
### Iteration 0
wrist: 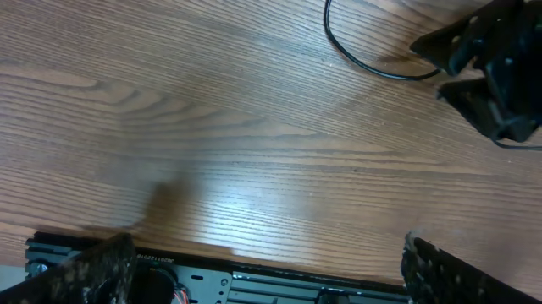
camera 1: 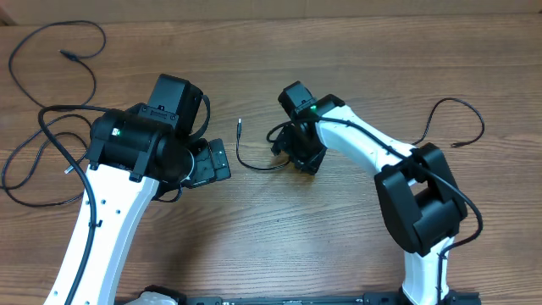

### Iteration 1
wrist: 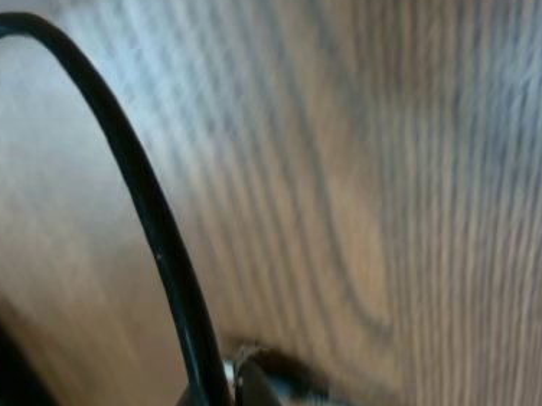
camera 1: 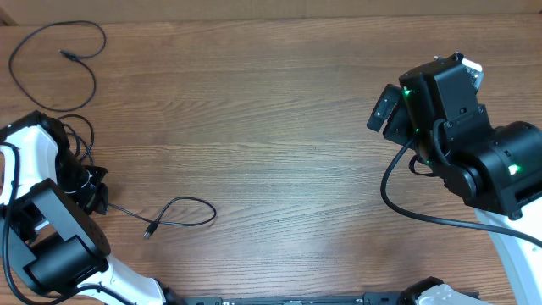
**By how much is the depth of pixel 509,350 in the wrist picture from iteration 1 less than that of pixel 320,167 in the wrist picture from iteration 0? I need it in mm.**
186

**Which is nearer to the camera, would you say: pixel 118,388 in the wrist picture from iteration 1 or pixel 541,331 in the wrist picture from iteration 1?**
pixel 541,331 in the wrist picture from iteration 1

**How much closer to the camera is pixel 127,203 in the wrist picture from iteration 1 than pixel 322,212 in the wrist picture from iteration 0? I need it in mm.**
200

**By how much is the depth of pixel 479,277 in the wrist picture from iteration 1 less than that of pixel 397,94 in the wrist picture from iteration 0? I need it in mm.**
177

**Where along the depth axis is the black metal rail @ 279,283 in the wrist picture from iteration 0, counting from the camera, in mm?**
377

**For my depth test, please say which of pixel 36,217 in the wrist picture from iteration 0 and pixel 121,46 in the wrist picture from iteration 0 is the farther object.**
pixel 36,217 in the wrist picture from iteration 0

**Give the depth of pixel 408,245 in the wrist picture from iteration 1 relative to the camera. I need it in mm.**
149

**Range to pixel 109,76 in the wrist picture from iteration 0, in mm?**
294

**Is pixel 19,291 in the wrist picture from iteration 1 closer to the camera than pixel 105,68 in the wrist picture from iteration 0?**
Yes.

